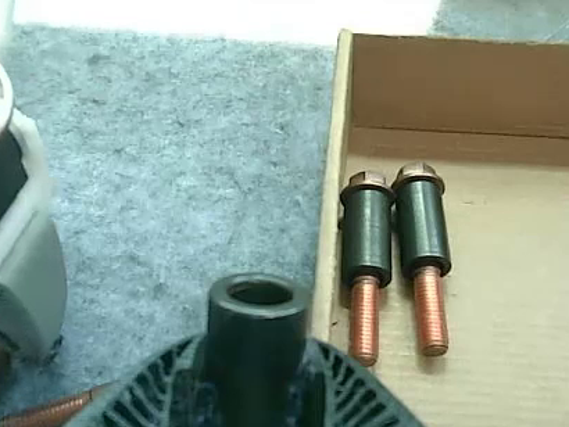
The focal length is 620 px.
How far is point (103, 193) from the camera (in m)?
0.257
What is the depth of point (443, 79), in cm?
25.2
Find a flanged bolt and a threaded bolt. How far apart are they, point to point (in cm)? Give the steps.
Flanged bolt: at (423, 239), depth ≈ 22.1 cm
Threaded bolt: at (43, 419), depth ≈ 19.5 cm
Gap across the image ≈ 13.6 cm
Depth gap = 22.1 - 19.5 = 2.6 cm
Distance = √(gap across the image² + depth gap²) = √(13.6² + 2.6²) = 13.8 cm
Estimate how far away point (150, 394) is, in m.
0.105
